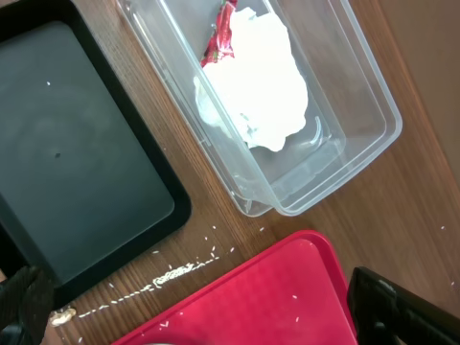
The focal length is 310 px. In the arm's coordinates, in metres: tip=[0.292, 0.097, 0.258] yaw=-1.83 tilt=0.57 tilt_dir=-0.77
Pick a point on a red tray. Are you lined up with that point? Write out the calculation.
Red tray: pixel (274, 303)
Going straight down, the gripper lands at: (127, 211)
Error right in the image ≈ 0.190 m
Error up in the image ≈ -0.123 m
Image right, in the arm's axes = (cos(yaw), sin(yaw)) = (cos(-1.83), sin(-1.83)) = (-0.256, -0.967)
Image up, in the arm's axes = (-sin(yaw), cos(yaw)) = (0.967, -0.256)
Move = error right × image right + error up × image up = 0.190 × (-0.256, -0.967) + (-0.123) × (0.967, -0.256) = (-0.168, -0.152) m
Goal = tip + move = (0.292, 0.097) + (-0.168, -0.152) = (0.124, -0.055) m
Distance to move = √((-0.168)² + (-0.152)²) = 0.227 m
Lined up (within 0.02 m)? 0.227 ≥ 0.02, so no
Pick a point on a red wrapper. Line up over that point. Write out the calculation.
Red wrapper: pixel (219, 49)
Going straight down, the gripper lands at: (127, 211)
Error right in the image ≈ 0.099 m
Error up in the image ≈ 0.188 m
Image right, in the arm's axes = (cos(yaw), sin(yaw)) = (cos(-1.83), sin(-1.83)) = (-0.256, -0.967)
Image up, in the arm's axes = (-sin(yaw), cos(yaw)) = (0.967, -0.256)
Move = error right × image right + error up × image up = 0.099 × (-0.256, -0.967) + 0.188 × (0.967, -0.256) = (0.156, -0.144) m
Goal = tip + move = (0.292, 0.097) + (0.156, -0.144) = (0.448, -0.047) m
Distance to move = √(0.156² + (-0.144)²) = 0.212 m
Lined up before the move (within 0.02 m)? 0.212 ≥ 0.02, so no
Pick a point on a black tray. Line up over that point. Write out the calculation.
Black tray: pixel (21, 125)
Going straight down, the gripper lands at: (127, 211)
Error right in the image ≈ -0.110 m
Error up in the image ≈ 0.091 m
Image right, in the arm's axes = (cos(yaw), sin(yaw)) = (cos(-1.83), sin(-1.83)) = (-0.256, -0.967)
Image up, in the arm's axes = (-sin(yaw), cos(yaw)) = (0.967, -0.256)
Move = error right × image right + error up × image up = -0.110 × (-0.256, -0.967) + 0.091 × (0.967, -0.256) = (0.116, 0.083) m
Goal = tip + move = (0.292, 0.097) + (0.116, 0.083) = (0.408, 0.180) m
Distance to move = √(0.116² + 0.083²) = 0.143 m
Lined up before the move (within 0.02 m)? 0.143 ≥ 0.02, so no
